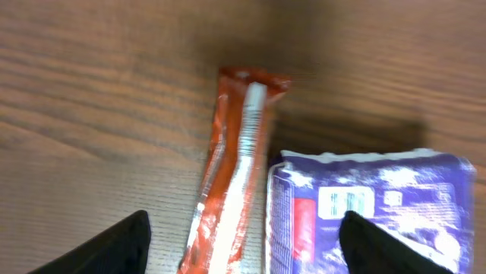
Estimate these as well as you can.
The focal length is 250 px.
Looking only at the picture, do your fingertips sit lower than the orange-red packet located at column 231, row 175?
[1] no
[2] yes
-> 2
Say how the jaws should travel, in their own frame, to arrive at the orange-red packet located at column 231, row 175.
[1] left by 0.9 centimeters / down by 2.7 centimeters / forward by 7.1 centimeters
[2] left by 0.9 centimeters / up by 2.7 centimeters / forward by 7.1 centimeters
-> 1
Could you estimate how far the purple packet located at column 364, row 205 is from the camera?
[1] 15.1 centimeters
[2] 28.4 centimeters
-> 1
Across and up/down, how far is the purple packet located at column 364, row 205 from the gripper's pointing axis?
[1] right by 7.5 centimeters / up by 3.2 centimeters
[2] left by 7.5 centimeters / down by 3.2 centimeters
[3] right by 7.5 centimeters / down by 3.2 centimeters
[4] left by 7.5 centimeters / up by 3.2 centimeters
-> 3
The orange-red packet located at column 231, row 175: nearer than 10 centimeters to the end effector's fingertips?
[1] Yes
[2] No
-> 1
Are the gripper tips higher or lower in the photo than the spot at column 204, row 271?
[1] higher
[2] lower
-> 1
